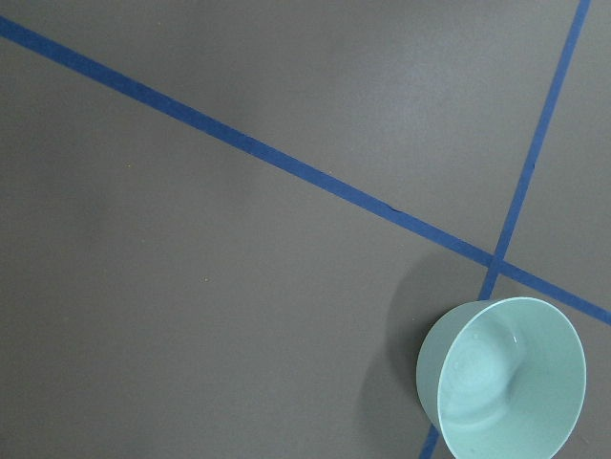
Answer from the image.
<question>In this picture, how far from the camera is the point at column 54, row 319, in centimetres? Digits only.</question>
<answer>25.4</answer>
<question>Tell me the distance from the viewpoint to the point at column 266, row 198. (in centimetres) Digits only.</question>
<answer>28.6</answer>
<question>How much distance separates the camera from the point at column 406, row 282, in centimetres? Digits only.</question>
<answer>31.5</answer>
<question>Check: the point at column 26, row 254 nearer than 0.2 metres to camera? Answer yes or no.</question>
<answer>No.</answer>
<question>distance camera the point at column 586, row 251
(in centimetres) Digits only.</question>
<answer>36.1</answer>
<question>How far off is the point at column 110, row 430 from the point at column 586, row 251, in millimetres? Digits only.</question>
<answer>373</answer>
